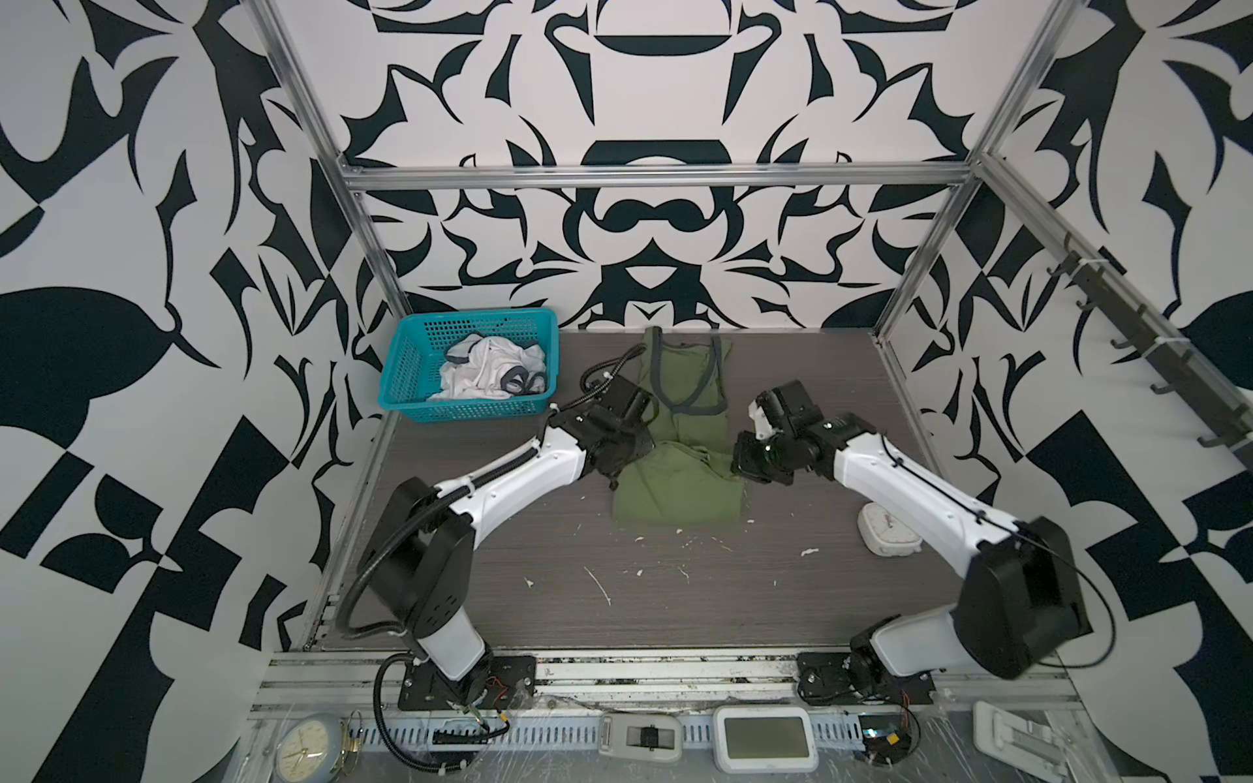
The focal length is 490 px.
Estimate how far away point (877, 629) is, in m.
0.662
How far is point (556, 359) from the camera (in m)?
1.042
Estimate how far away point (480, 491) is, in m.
0.494
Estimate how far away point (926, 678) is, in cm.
75.3
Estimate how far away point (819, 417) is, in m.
0.678
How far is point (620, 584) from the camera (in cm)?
85.3
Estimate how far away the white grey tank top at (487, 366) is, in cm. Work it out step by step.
Actual size ≈ 13.8 cm
Edge pixels: (487, 333), (487, 400)
Apparent size = 400 − 333 = 67 px
Distance = focal length × actual size ÷ apparent size = 490 × 13.8 ÷ 67 = 100.9 cm
